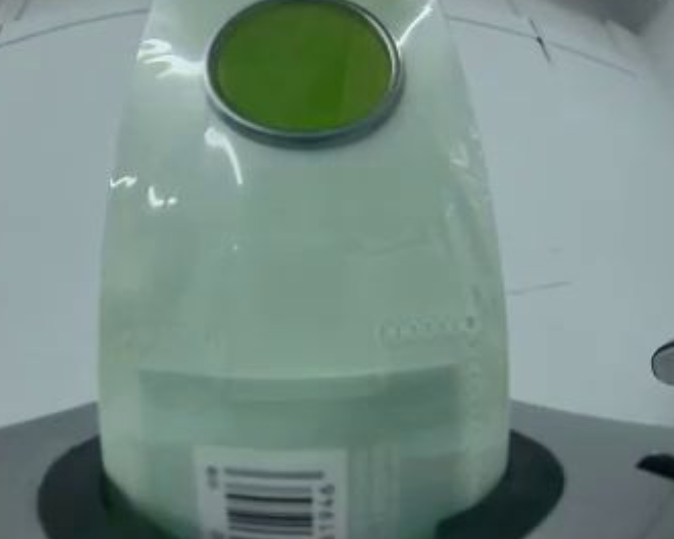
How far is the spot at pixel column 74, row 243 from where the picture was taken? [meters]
That's 0.675 m.
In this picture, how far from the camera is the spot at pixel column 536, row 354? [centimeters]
Looks like 89.2 cm.
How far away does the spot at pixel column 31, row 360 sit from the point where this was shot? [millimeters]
Its depth is about 619 mm.
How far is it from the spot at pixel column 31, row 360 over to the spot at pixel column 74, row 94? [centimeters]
Roughly 85.8 cm.
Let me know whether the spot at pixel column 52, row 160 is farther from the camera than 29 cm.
yep
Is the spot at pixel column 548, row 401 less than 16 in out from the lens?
nope
